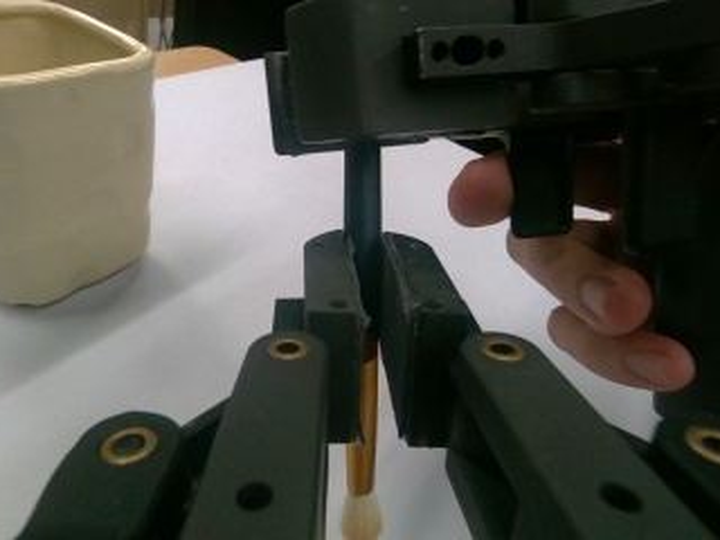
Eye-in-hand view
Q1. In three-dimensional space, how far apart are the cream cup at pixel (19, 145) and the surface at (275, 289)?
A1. roughly 14.2 centimetres

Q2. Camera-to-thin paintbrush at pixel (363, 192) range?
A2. roughly 10.3 centimetres

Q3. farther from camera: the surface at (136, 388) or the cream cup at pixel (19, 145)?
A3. the surface at (136, 388)

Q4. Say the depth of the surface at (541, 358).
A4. roughly 7.5 centimetres

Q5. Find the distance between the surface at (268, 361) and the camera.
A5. roughly 7.1 centimetres

